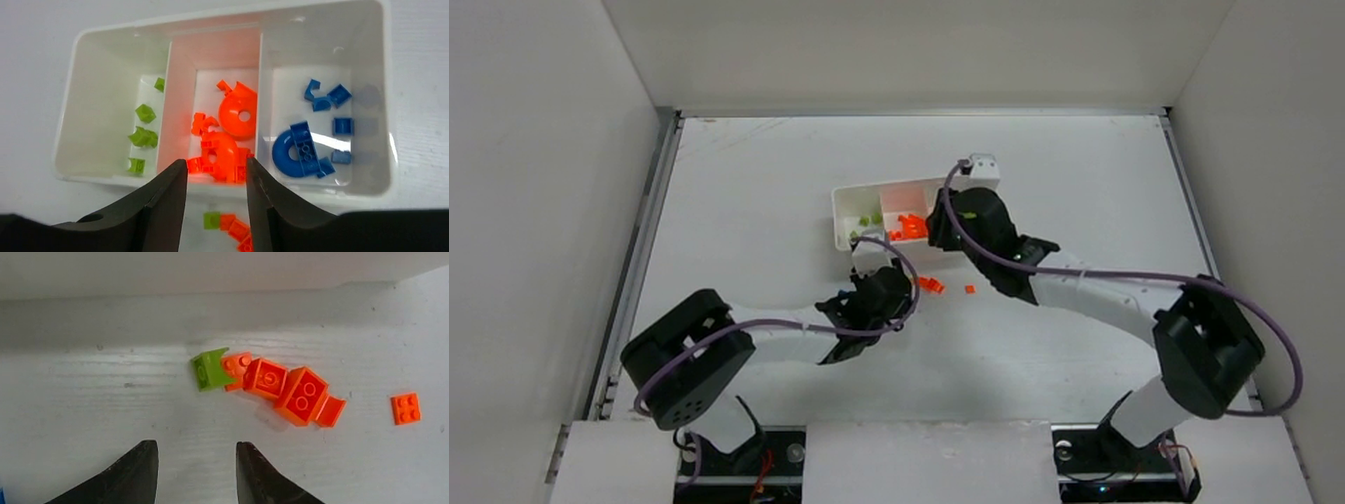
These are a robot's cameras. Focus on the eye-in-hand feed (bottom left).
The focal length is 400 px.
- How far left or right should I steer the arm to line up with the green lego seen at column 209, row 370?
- 0.1 inches to the right
